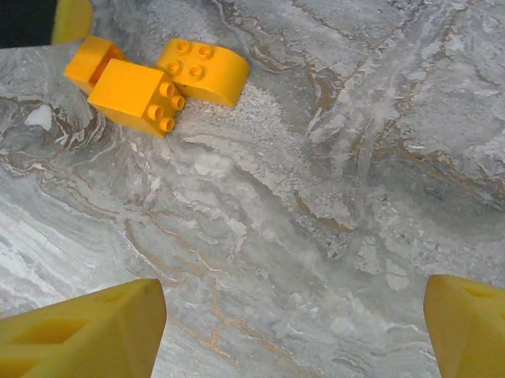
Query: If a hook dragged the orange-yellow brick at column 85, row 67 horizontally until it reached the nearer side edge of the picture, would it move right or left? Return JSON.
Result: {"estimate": "left"}
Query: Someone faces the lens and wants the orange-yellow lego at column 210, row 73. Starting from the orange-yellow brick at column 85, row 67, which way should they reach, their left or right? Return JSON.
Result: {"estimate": "left"}
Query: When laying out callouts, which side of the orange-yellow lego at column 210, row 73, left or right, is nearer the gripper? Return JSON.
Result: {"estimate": "right"}
